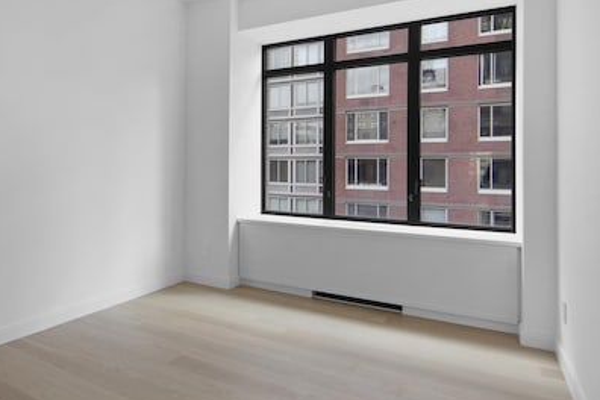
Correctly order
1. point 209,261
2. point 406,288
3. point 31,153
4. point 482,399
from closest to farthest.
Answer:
point 482,399 → point 31,153 → point 406,288 → point 209,261

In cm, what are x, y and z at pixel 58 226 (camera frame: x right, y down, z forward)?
(-163, 17, 278)

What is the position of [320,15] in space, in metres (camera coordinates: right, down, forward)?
(0.16, -1.47, 3.32)

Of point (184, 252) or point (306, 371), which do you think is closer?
point (306, 371)

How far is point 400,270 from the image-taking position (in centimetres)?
319

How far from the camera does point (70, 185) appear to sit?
2834 mm

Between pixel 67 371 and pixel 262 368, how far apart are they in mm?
1017

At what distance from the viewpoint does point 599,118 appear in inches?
65.9

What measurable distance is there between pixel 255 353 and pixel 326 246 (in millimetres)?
1161

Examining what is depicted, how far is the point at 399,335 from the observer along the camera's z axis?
2.82 m

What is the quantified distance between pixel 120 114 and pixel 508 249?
2904 millimetres

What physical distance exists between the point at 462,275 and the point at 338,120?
168 centimetres

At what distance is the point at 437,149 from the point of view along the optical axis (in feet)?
11.3

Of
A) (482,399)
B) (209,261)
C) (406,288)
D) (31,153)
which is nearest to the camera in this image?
(482,399)

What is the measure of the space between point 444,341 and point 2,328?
105 inches

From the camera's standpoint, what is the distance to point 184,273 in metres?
3.89

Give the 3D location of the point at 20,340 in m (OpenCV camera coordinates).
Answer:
(-1.71, 0.85, 2.55)

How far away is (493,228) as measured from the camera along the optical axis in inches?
130

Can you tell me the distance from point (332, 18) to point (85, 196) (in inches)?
91.7

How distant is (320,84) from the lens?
3912 mm

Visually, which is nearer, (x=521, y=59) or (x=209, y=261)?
(x=521, y=59)

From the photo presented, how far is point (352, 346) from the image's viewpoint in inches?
104

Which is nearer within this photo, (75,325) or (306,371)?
(306,371)
